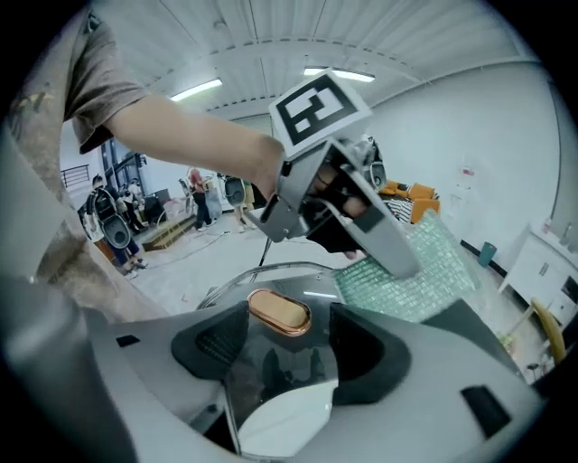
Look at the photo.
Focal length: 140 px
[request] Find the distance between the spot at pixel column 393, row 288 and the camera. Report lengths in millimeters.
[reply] In camera coordinates, the spot at pixel column 393, row 288 has a depth of 117 millimeters.
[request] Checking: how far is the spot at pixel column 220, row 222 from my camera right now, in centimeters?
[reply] Relative to the camera, the spot at pixel column 220, row 222 sits at a depth of 305 centimeters.
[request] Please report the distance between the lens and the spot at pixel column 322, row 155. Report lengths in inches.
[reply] The distance from the camera to the spot at pixel column 322, row 155 is 4 inches.
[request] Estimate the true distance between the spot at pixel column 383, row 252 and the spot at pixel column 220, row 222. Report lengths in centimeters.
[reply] Between the spot at pixel column 383, row 252 and the spot at pixel column 220, row 222, the distance is 342 centimeters.
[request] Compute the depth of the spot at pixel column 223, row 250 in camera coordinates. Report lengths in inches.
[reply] From the lens, the spot at pixel column 223, row 250 is about 77 inches away.
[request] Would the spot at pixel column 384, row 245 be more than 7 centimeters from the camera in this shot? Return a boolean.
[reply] True
